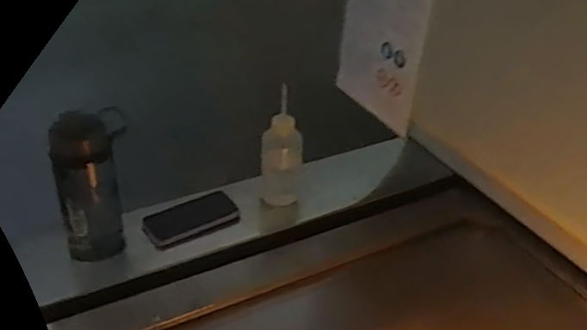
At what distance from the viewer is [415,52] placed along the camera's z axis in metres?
0.852

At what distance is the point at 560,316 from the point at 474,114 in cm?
38.3

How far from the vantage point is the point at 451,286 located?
0.971 metres

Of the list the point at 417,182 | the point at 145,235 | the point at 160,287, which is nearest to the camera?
the point at 160,287

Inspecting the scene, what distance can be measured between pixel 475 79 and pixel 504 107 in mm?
55

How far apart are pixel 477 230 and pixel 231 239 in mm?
421

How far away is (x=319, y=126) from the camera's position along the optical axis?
113.0 centimetres

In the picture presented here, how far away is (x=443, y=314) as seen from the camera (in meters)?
0.976

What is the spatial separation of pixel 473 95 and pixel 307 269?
1.199ft

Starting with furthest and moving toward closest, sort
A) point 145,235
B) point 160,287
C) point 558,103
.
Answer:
point 145,235, point 160,287, point 558,103

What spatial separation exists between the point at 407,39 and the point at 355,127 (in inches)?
12.35

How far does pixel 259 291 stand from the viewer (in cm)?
89.2

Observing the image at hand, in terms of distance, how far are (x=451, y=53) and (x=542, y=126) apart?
154 mm

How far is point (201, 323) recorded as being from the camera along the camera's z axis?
2.835 ft

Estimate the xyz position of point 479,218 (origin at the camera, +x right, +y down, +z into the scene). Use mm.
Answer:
(328, 95, 1031)

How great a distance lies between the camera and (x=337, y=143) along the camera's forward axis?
1158 millimetres

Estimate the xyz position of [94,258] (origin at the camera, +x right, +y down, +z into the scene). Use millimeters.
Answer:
(-311, 146, 915)

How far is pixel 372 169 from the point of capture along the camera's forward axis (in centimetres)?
112.3

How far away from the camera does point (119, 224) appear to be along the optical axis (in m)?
0.905

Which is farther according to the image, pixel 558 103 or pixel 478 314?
pixel 478 314

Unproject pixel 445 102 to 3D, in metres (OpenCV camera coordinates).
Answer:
(0.219, -0.090, 0.845)

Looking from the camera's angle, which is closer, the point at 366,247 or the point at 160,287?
the point at 160,287

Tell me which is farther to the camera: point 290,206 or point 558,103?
point 290,206
